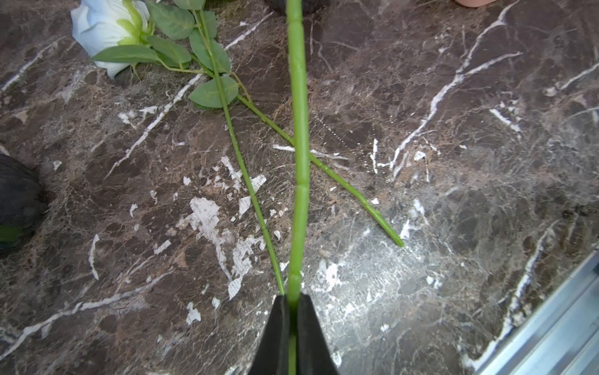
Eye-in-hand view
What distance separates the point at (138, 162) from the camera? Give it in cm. about 23.2 centimeters
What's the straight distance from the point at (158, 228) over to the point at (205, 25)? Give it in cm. about 22.4 centimeters
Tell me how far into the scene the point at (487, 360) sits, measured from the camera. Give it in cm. about 20.2 centimeters
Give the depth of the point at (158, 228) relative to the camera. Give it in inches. about 8.6 inches
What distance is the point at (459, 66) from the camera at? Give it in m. about 0.259 meters
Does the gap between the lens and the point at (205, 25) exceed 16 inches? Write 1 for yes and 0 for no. 0
